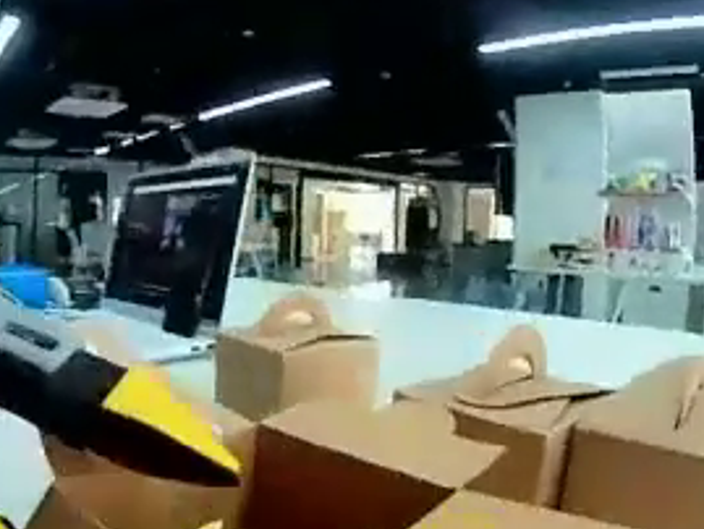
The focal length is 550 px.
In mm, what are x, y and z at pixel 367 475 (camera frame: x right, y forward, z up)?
(6, 186, -75)

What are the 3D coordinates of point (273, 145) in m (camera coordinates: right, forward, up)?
(-0.750, 5.193, 1.158)

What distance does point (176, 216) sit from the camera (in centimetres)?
79.6

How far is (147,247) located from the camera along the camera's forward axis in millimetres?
833

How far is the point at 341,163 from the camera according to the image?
5139 mm

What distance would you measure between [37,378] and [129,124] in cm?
551.5

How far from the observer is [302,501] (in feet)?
0.652

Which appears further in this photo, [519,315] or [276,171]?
[276,171]

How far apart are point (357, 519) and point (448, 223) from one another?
200.06 inches

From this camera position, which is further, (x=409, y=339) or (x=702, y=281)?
(x=702, y=281)

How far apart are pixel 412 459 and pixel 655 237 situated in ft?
12.844

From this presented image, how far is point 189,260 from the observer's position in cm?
74.6

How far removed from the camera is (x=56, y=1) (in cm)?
319.3

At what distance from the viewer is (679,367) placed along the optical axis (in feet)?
0.798

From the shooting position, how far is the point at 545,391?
0.266 metres

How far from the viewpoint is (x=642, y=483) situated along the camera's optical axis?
0.653 feet

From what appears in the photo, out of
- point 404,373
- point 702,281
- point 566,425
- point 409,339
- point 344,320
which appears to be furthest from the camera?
point 702,281

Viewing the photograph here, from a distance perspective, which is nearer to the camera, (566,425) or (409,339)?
(566,425)

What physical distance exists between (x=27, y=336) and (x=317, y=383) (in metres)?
0.249

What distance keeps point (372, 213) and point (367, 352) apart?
4793mm

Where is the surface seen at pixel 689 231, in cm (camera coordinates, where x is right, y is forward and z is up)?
(237.0, 331.5, 24.1)

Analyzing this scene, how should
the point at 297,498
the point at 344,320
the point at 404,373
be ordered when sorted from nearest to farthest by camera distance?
1. the point at 297,498
2. the point at 404,373
3. the point at 344,320

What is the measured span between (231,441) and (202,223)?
580mm
